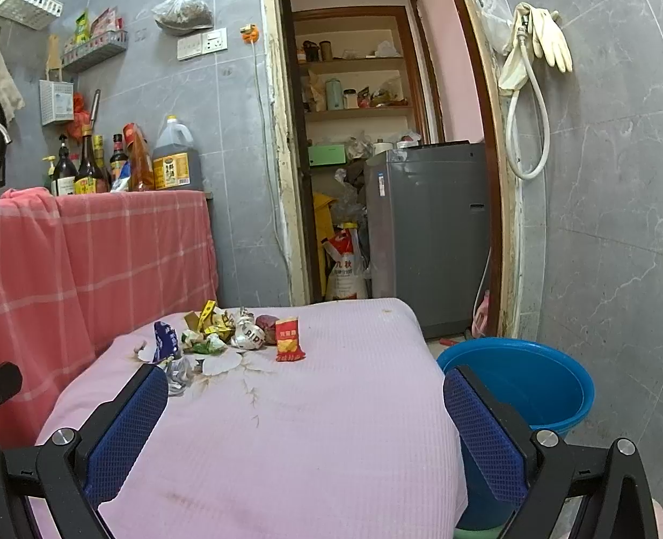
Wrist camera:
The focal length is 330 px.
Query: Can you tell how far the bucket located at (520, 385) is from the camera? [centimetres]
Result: Around 52.3cm.
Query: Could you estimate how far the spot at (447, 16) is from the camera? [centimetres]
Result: Around 132.5cm.
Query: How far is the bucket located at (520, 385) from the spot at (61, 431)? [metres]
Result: Around 0.658m.
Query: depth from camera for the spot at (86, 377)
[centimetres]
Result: Around 32.2cm.
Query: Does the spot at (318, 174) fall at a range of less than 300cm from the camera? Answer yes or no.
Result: Yes.
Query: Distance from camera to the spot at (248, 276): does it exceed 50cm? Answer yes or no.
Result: Yes.
